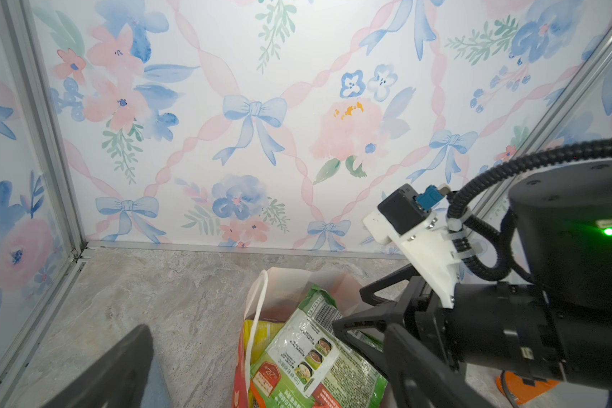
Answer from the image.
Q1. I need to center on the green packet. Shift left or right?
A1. Right.

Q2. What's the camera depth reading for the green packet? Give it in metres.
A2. 0.264 metres.

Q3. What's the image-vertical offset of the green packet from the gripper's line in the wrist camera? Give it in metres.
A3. 0.189 metres down.

